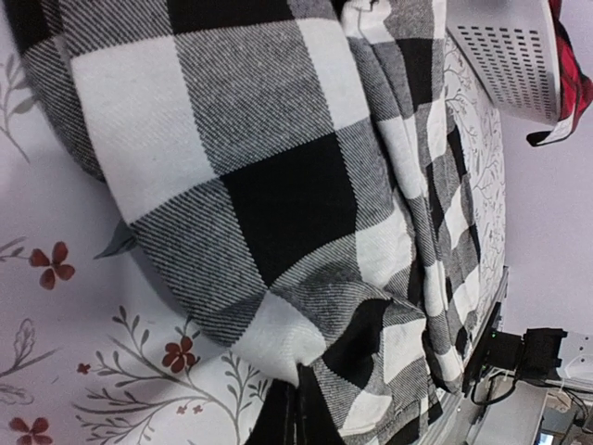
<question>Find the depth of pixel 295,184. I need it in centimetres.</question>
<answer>9 centimetres.</answer>
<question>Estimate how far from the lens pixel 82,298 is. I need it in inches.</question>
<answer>3 inches.</answer>
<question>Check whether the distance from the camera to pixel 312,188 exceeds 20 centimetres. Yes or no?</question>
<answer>No.</answer>
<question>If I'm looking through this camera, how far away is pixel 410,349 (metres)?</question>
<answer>0.15 metres.</answer>
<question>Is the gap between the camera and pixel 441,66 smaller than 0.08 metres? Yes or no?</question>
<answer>No.</answer>
